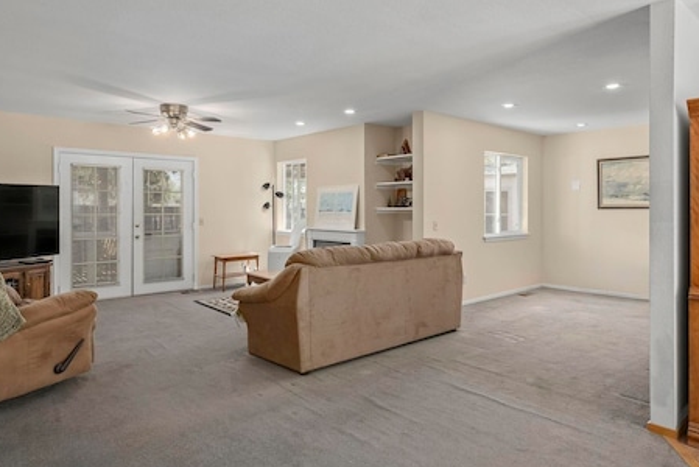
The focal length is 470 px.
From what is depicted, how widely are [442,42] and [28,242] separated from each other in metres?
5.11

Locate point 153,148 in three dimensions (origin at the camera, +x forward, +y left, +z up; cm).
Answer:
(680, 286, 124)

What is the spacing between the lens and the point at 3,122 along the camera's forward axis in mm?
5657

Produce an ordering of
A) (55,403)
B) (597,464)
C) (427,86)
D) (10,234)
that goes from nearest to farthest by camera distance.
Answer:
(597,464) → (55,403) → (427,86) → (10,234)

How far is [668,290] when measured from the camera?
2.61m

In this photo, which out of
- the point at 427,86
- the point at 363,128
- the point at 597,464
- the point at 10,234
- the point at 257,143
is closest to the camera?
the point at 597,464

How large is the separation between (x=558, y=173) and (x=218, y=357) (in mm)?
5886

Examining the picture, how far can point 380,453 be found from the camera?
2436mm

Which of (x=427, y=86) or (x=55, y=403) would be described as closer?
(x=55, y=403)

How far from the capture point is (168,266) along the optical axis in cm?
715

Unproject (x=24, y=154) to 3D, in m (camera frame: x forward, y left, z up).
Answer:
(5.82, 4.05, 0.98)

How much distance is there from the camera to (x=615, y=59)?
3645 mm

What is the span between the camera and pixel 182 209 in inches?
284

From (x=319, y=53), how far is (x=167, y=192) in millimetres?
4407

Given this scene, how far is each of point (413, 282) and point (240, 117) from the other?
3232mm

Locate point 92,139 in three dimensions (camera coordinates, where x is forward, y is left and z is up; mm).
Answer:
(6301, 3469, 1278)

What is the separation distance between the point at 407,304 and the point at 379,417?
5.01 feet

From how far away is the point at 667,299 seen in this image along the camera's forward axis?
2617 mm

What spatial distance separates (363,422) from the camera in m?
2.78

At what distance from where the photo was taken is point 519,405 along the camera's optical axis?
9.91 ft

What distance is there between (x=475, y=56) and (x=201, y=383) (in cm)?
320

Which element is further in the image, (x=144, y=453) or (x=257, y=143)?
(x=257, y=143)

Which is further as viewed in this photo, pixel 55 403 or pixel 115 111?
pixel 115 111
